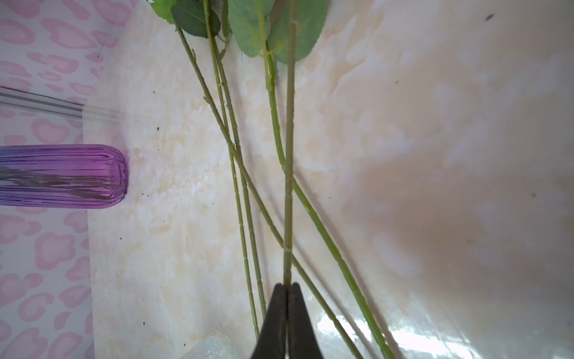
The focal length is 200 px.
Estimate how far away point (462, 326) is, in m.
0.096
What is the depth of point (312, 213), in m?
0.139
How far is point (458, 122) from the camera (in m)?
0.096
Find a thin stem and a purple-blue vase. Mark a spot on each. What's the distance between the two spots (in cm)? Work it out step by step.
Thin stem: at (220, 64), depth ≈ 18.5 cm
Purple-blue vase: at (56, 176), depth ≈ 29.0 cm
Offset in the image plane ≈ 28.7 cm
Depth offset = 29.0 - 18.5 = 10.5 cm
Total distance = √(offset in the image plane² + depth offset²) = √(28.7² + 10.5²) = 30.6 cm
